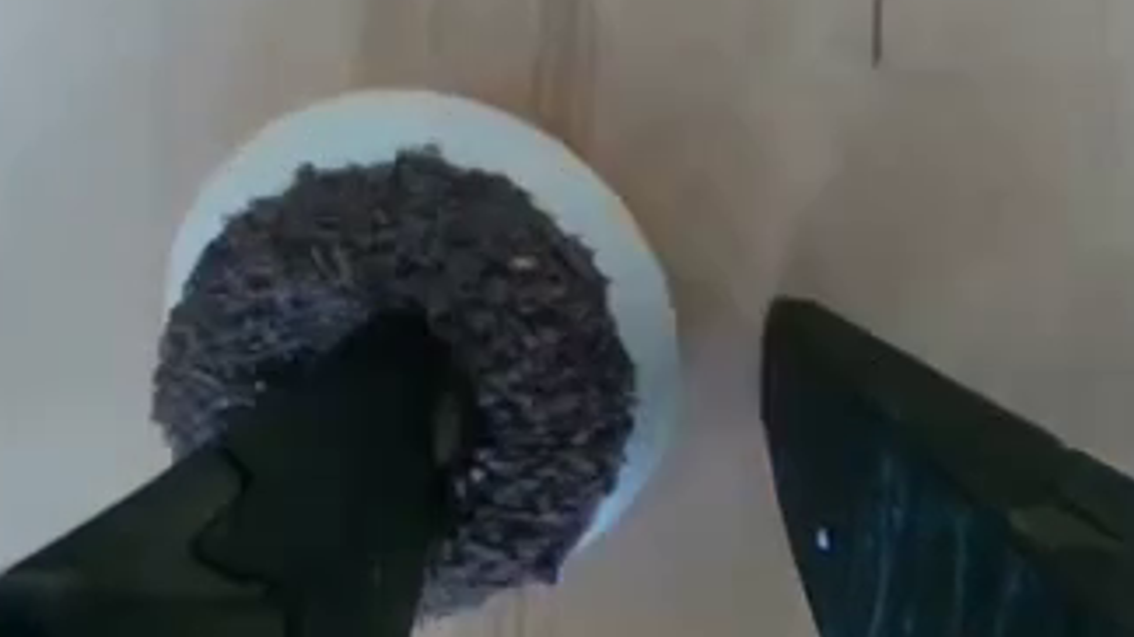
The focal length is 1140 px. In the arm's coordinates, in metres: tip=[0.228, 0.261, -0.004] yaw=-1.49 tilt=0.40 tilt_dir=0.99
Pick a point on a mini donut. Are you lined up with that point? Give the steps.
Mini donut: at (547, 341)
Going straight down, the gripper lands at: (626, 374)
Gap right in the image: about -0.004 m
Gap up in the image: about 0.006 m
Image right, in the arm's axes = (cos(yaw), sin(yaw)) = (cos(-1.49), sin(-1.49)) = (0.081, -0.997)
Image up, in the arm's axes = (-sin(yaw), cos(yaw)) = (0.997, 0.081)
Move = gap right * image right + gap up * image up = -0.004 * (0.081, -0.997) + 0.006 * (0.997, 0.081) = (0.006, 0.004) m
New position = tip + move = (0.228, 0.261) + (0.006, 0.004) = (0.234, 0.265) m
Length of the move = sqrt(0.006^2 + 0.004^2) = 0.007 m
Lined up (within 0.02 m)? 0.007 < 0.02, so yes
